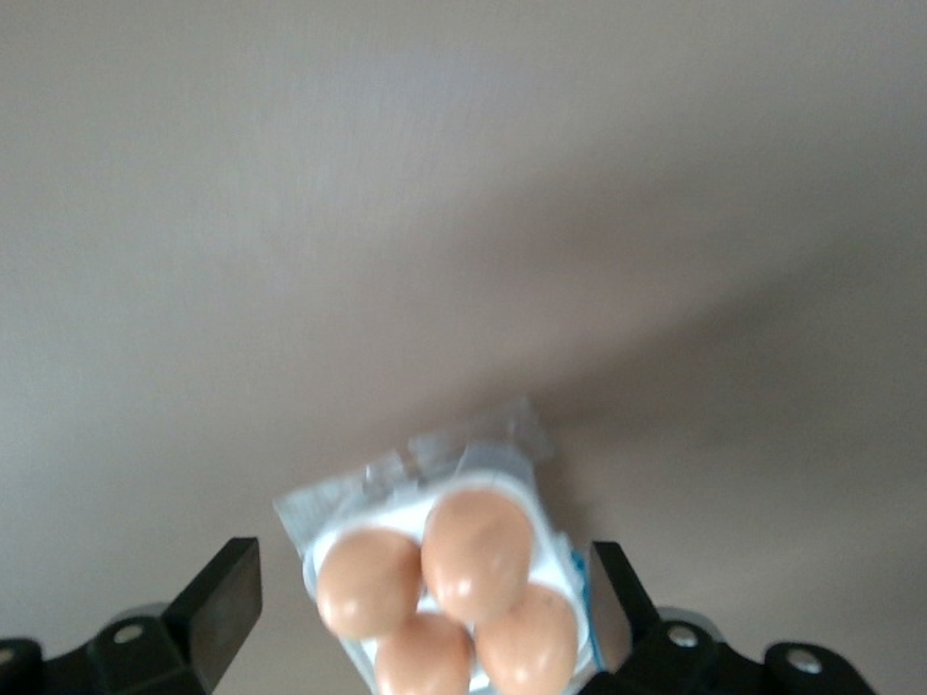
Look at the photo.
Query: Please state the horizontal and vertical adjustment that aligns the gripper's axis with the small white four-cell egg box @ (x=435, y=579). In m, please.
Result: left 0.001, then down 0.029
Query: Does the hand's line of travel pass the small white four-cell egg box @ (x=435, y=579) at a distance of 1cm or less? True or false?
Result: False.
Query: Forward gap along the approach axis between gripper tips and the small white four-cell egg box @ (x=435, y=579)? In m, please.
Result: 0.037
